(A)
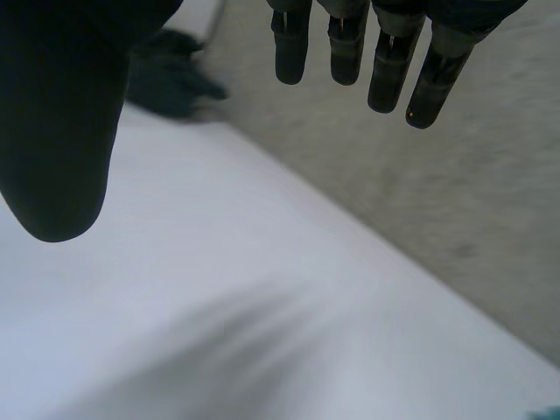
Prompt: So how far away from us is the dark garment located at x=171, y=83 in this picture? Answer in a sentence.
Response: The depth of the dark garment located at x=171, y=83 is 25.5 in.

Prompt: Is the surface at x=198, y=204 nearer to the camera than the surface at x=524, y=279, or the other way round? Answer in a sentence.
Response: Of the surface at x=524, y=279 and the surface at x=198, y=204, the camera is closer to the surface at x=198, y=204.

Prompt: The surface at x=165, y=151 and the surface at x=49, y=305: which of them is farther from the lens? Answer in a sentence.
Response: Given the surface at x=165, y=151 and the surface at x=49, y=305, the farther one from the lens is the surface at x=165, y=151.

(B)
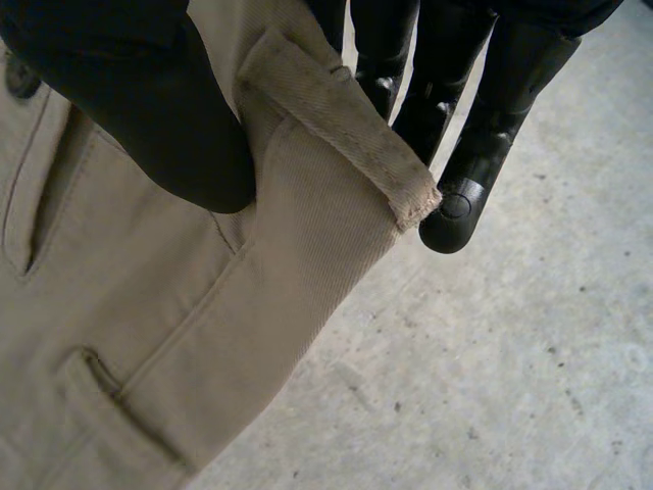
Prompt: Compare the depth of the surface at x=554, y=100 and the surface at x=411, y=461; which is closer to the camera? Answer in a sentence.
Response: Between the surface at x=411, y=461 and the surface at x=554, y=100, the nearer to the camera turns out to be the surface at x=411, y=461.

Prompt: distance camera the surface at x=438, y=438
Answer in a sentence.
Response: The distance from the camera to the surface at x=438, y=438 is 20.3 in.

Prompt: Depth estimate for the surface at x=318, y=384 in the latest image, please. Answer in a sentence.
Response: The depth at the surface at x=318, y=384 in the latest image is 20.2 in.

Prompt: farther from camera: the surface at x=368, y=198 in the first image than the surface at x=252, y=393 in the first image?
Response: Yep

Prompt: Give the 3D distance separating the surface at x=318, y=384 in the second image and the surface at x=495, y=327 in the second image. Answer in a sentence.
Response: The surface at x=318, y=384 in the second image and the surface at x=495, y=327 in the second image sit about 10.8 in from each other.

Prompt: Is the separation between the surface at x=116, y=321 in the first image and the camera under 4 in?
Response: Nope

